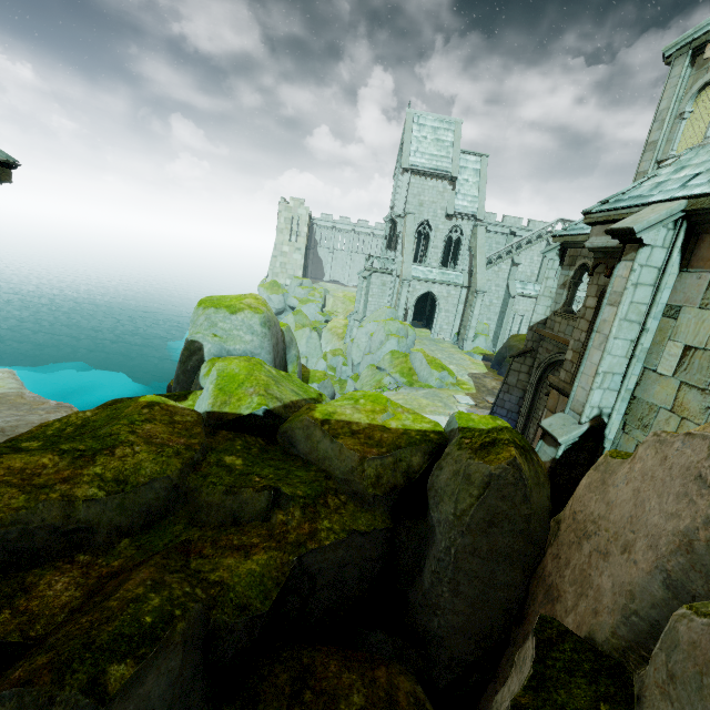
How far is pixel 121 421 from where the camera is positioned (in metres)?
5.20

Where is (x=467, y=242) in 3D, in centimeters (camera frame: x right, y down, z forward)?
(1134, -1134, 3575)

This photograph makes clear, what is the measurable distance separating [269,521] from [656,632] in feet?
12.9

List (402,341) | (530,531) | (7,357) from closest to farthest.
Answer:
(530,531) → (402,341) → (7,357)

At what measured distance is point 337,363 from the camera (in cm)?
3597

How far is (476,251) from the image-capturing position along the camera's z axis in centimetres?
3366

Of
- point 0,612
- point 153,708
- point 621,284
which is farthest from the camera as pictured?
point 621,284

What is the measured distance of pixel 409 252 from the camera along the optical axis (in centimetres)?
3234

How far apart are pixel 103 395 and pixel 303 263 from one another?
1378 inches

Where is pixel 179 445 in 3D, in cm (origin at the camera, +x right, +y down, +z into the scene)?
(-251, 129, 506)

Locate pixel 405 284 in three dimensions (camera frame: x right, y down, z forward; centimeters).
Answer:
(450, -628, 3167)

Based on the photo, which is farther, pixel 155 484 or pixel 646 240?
pixel 646 240

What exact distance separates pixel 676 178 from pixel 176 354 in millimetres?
56137

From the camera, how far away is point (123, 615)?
2.94m

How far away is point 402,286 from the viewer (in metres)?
31.8

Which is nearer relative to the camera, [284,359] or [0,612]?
[0,612]

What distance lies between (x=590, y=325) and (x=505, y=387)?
6.97 meters

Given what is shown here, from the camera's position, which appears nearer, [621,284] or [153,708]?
[153,708]

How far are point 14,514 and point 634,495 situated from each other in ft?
20.1

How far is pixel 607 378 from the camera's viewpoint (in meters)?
7.14

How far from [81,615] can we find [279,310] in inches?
2167

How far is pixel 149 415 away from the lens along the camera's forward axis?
5.47 m

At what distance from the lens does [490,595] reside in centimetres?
433
